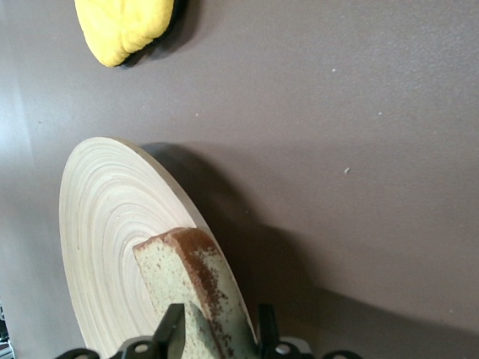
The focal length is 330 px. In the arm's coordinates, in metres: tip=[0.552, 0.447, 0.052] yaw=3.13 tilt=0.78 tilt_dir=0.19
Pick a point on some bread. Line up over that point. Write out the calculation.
Bread: at (211, 321)
Going straight down, the gripper lands at: (221, 323)
Offset right in the picture ≈ 0.003 m
Offset up in the picture ≈ 0.007 m
Picture right, in the arm's axes = (cos(yaw), sin(yaw)) = (cos(3.13), sin(3.13)) = (-1.000, 0.012)
Picture up, in the arm's axes = (-sin(yaw), cos(yaw)) = (-0.012, -1.000)
Move = offset right × picture right + offset up × picture up = 0.003 × (-1.000, 0.012) + 0.007 × (-0.012, -1.000) = (-0.003, -0.007) m
New position = tip + move = (0.552, 0.447) + (-0.003, -0.007) = (0.549, 0.440) m
Distance to move = √((-0.003)² + (-0.007)²) = 0.008 m
Already lined up (within 0.02 m)? 0.008 < 0.02, so yes
